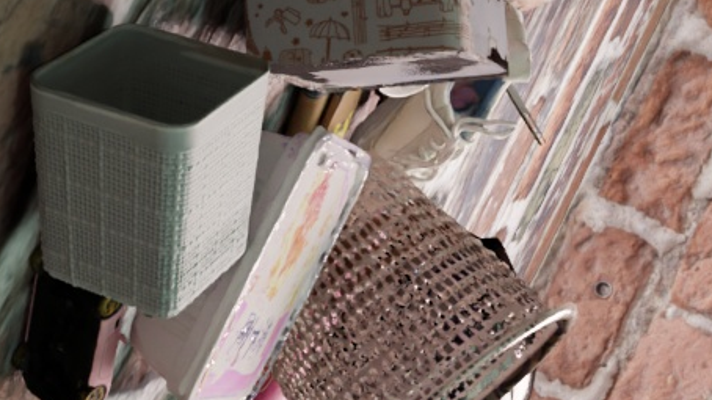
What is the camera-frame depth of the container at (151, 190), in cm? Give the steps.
Opposite edges: (150, 27), (150, 316)
Real size across the line of sight ~ 14.2 cm
Size in pixels = 316 - 27 = 289 px
Focal length ~ 1440 px
Depth = focal length * real size / size in pixels = 1440 * 14.2 / 289 = 70.8 cm
